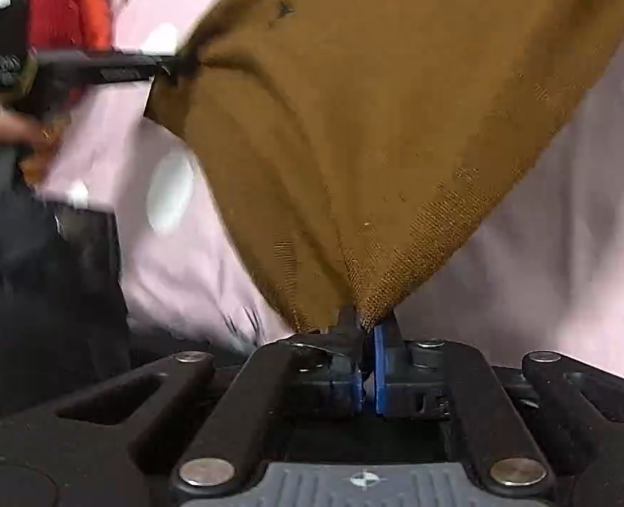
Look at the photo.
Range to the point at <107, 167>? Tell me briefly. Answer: Somewhere near 50.1 centimetres.
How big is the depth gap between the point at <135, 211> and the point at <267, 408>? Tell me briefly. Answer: Estimated 36.5 centimetres.
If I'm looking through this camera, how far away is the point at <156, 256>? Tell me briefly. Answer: Around 40.1 centimetres.
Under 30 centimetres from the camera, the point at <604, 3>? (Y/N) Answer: Y
